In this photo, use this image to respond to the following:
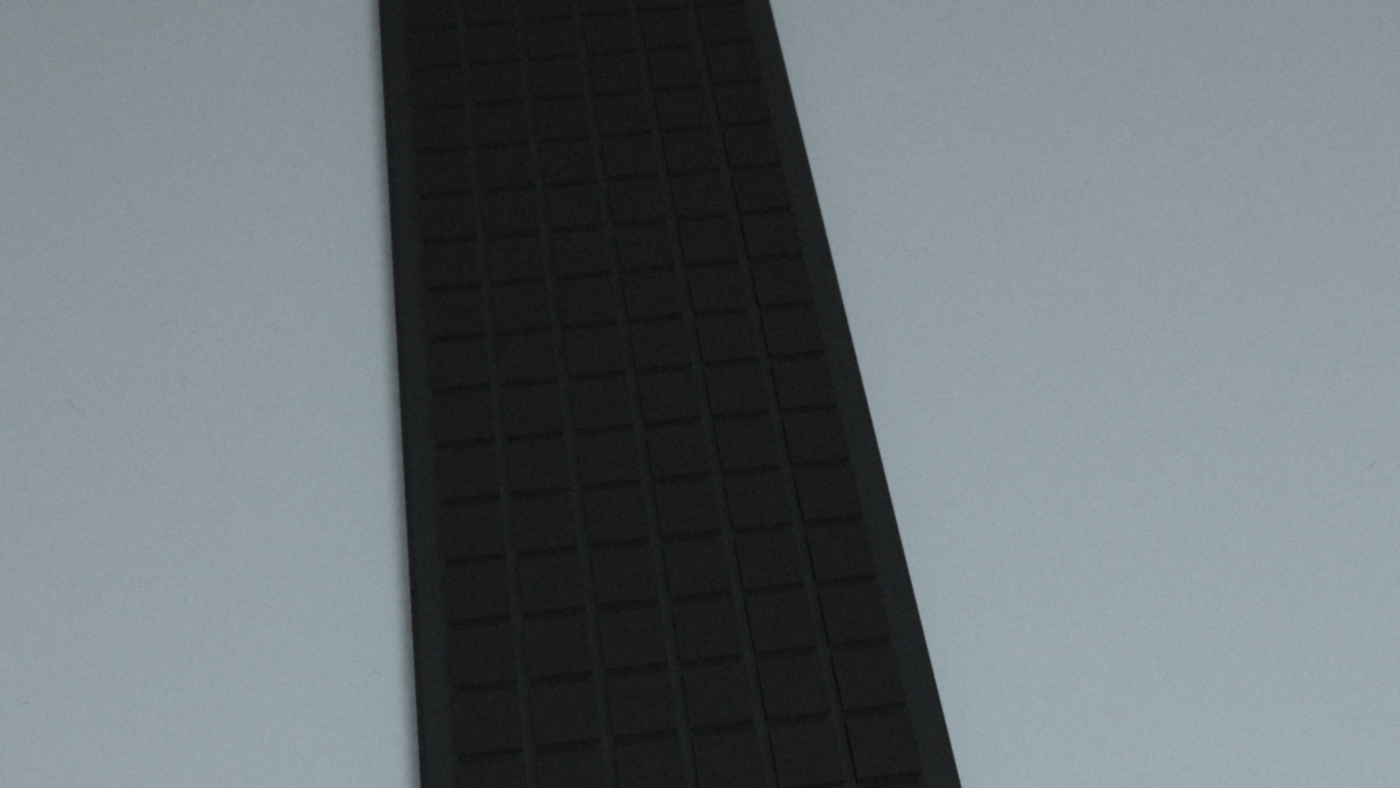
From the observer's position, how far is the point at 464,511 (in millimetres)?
511

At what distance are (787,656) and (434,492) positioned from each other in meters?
0.11

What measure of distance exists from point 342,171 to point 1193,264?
0.27 meters

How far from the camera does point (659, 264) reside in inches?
22.28

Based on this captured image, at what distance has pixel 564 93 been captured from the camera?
2.003 ft

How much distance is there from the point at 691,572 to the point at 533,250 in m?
0.12

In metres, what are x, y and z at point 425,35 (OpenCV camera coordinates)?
(-0.089, -0.117, 0.627)

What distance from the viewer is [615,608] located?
1.627 feet

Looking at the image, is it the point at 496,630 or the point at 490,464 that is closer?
the point at 496,630

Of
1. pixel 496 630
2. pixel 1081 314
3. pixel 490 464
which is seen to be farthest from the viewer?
pixel 1081 314

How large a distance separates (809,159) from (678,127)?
4.5 cm

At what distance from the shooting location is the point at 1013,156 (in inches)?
24.40

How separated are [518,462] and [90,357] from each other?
139mm

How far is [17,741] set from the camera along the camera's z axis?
1.594 feet

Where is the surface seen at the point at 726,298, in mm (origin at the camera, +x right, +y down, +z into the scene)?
(8, -28, 558)

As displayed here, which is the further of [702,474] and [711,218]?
[711,218]

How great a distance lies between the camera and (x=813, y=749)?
18.44 inches

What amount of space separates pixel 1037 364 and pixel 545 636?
174 millimetres

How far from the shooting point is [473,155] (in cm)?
59.7

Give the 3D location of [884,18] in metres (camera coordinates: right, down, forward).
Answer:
(0.063, -0.129, 0.660)

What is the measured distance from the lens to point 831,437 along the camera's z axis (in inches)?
20.76

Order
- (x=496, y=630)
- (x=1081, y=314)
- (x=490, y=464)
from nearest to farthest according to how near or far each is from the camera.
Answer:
(x=496, y=630), (x=490, y=464), (x=1081, y=314)
